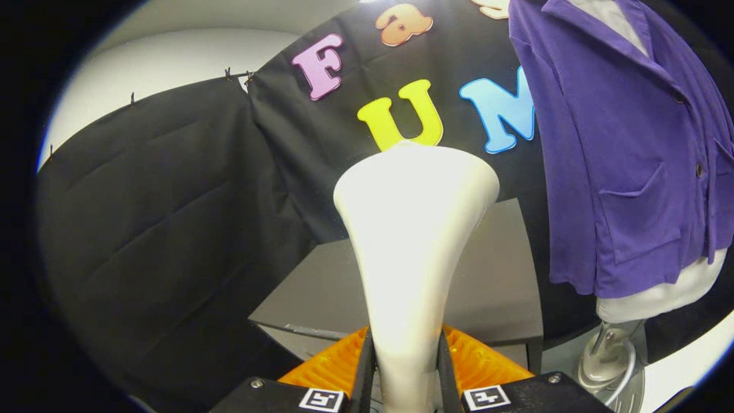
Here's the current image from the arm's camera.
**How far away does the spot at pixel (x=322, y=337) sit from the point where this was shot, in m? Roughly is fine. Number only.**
0.31

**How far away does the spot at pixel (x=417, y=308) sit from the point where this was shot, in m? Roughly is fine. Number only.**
0.11

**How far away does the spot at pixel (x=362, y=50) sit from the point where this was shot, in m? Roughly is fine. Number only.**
0.85

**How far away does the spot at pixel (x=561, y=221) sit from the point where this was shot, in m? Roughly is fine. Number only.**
0.32

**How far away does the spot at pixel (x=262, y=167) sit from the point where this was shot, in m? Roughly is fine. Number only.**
1.08

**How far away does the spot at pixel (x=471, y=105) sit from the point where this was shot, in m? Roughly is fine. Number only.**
0.76

